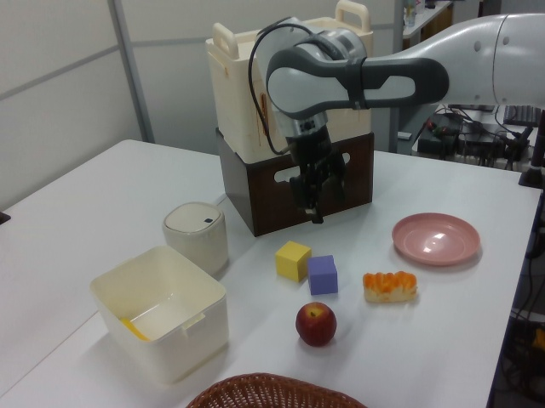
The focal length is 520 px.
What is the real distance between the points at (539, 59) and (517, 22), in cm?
5.7
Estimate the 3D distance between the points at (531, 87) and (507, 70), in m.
0.034
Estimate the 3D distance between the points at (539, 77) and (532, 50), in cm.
3.2
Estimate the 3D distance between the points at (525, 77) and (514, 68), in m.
0.016
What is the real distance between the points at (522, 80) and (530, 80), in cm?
0.9
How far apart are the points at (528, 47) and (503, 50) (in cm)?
2.6
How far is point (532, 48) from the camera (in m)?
0.586
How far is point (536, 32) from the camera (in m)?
0.587
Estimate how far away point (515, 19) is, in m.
0.612
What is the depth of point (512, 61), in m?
0.599
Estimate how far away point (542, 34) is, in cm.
58.3
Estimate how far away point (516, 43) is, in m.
0.595
